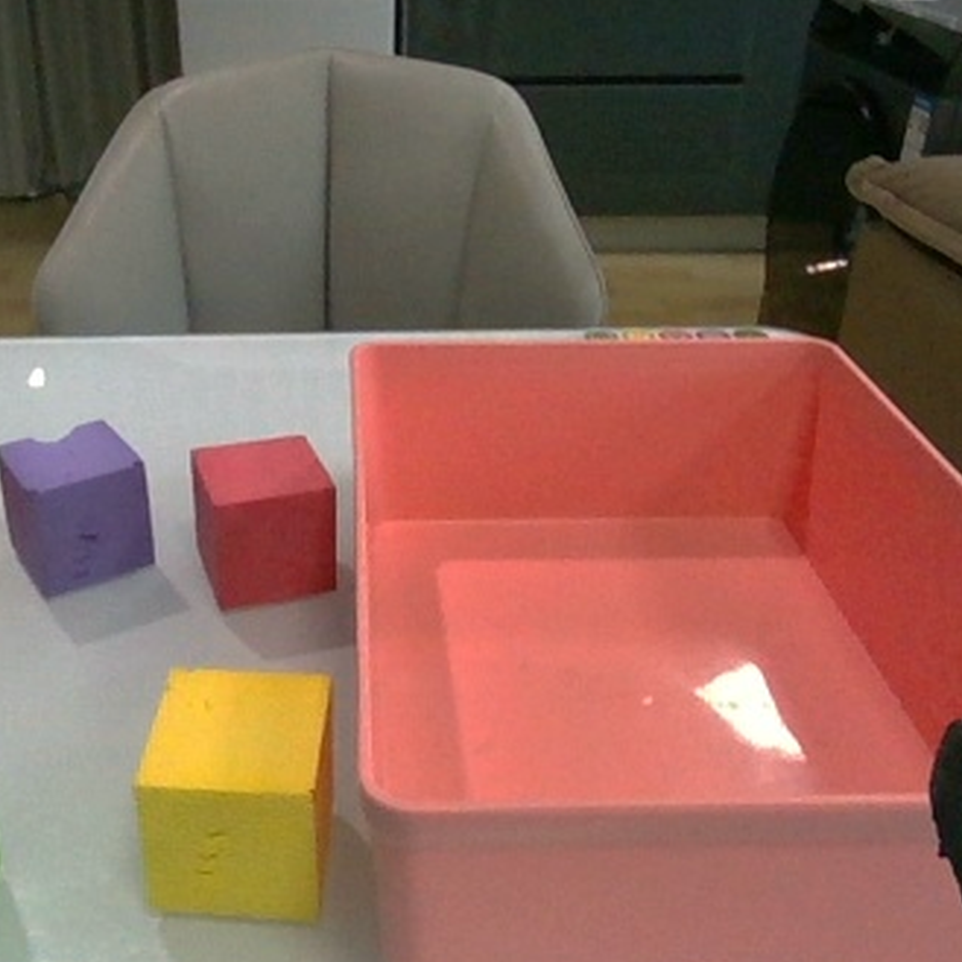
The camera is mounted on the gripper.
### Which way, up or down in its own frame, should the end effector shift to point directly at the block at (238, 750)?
Down

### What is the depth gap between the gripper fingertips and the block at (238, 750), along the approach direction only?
222 mm

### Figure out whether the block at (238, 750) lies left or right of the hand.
Left

